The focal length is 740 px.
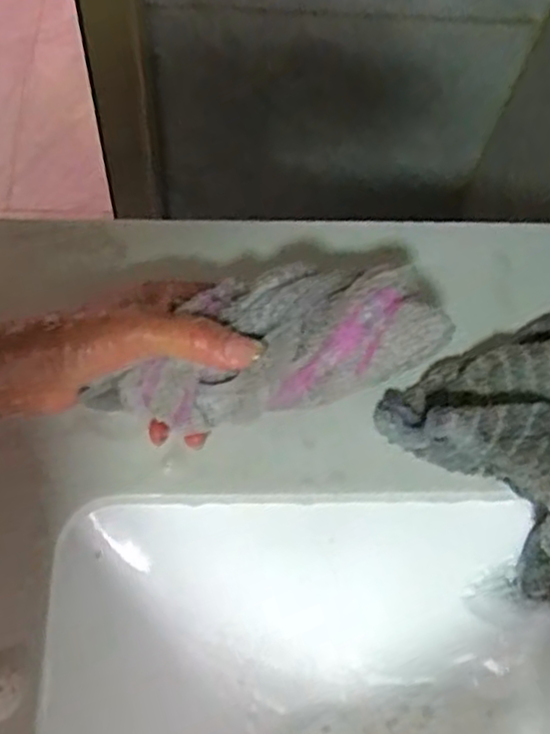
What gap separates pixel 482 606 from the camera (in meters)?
0.459

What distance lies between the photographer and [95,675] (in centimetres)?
40.8

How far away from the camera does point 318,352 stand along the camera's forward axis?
36.2cm

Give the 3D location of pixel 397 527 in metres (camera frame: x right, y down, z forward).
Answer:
(0.074, 0.097, 0.451)

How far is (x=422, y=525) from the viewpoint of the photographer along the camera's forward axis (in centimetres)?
45.0

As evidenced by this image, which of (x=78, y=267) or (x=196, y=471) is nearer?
(x=196, y=471)

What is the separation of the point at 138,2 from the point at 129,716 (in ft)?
2.093

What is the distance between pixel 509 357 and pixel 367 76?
48.3cm

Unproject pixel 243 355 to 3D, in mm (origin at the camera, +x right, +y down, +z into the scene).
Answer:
(-15, -5, 346)

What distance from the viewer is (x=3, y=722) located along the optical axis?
338 millimetres

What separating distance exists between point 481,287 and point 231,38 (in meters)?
0.433

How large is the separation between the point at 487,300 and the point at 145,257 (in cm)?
21.5

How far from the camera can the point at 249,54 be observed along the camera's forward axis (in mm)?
752

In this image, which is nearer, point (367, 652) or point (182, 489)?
point (182, 489)

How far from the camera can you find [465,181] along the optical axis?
0.907m

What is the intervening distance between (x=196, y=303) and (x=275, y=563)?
17.9 centimetres

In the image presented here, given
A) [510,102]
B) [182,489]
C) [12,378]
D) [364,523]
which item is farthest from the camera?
[510,102]

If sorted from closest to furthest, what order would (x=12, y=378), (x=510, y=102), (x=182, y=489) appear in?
(x=12, y=378), (x=182, y=489), (x=510, y=102)

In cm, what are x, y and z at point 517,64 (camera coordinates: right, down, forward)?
(25.6, -32.0, 77.6)

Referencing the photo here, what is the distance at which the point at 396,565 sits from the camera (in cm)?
45.7

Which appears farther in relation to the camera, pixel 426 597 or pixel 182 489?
pixel 426 597

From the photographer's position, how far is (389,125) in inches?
33.38

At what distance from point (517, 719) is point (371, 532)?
0.511 ft
